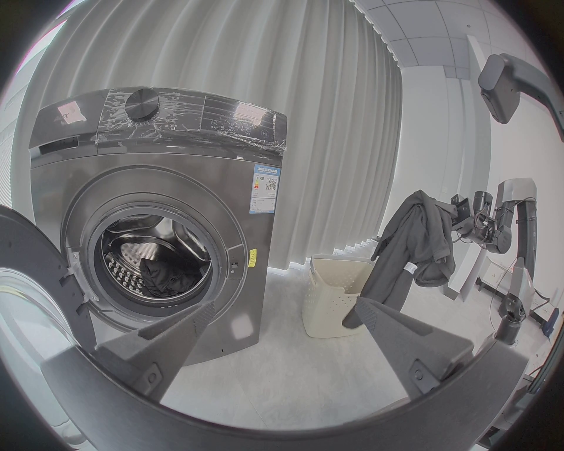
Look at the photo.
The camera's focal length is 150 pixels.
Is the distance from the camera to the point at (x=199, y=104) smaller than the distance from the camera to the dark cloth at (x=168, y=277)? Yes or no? yes
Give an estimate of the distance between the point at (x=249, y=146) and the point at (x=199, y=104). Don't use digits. five inches
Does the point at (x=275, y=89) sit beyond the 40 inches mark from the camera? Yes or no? no
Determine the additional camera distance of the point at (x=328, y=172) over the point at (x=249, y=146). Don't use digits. thirty-three inches
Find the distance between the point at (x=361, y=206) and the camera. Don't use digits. sixty-two inches
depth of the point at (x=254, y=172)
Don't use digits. twelve inches
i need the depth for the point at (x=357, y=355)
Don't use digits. twenty-one inches
